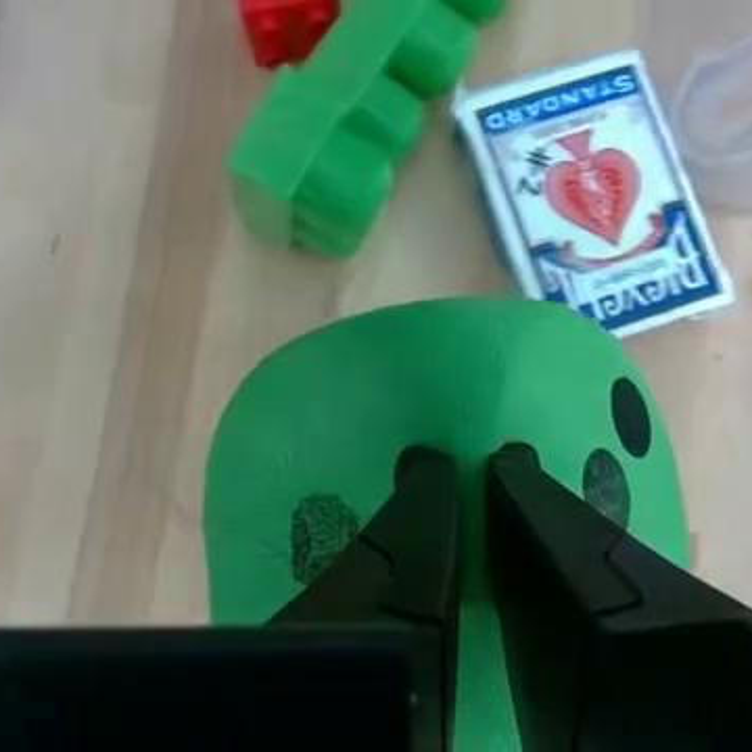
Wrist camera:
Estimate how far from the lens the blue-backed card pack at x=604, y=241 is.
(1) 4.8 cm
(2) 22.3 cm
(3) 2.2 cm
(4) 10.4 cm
2
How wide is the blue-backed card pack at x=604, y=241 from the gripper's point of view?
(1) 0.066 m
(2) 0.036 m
1
